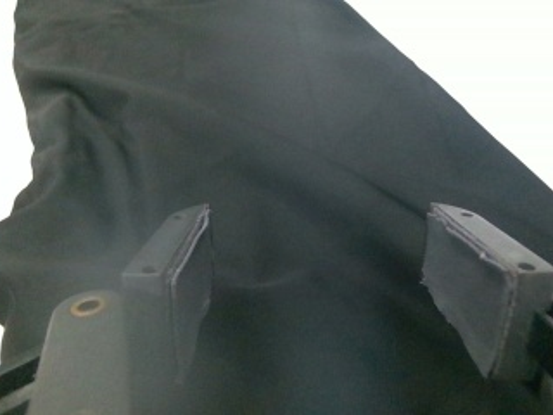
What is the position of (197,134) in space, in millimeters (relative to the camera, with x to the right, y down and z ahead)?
(-39, -36, 187)

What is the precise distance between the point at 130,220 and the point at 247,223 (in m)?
0.05

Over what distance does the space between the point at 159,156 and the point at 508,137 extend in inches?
6.30

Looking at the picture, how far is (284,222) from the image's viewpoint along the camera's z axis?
0.530 ft

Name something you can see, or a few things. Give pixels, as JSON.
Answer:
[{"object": "garment", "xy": [282, 137]}]

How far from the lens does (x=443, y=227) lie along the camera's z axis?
0.09 meters

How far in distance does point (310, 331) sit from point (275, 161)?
79 millimetres

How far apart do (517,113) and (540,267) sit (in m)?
0.13

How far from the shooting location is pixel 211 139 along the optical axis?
18.4 centimetres

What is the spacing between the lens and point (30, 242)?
0.537ft

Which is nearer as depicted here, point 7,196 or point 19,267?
point 19,267

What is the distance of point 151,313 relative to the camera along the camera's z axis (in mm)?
67

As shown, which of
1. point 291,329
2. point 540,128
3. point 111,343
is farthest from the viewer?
point 540,128

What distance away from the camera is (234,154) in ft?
0.59

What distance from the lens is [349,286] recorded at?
0.14m

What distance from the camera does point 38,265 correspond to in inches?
6.06

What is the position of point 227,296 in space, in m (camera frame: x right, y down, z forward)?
(-0.019, 0.034, 0.143)

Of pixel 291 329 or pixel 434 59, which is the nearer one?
pixel 291 329
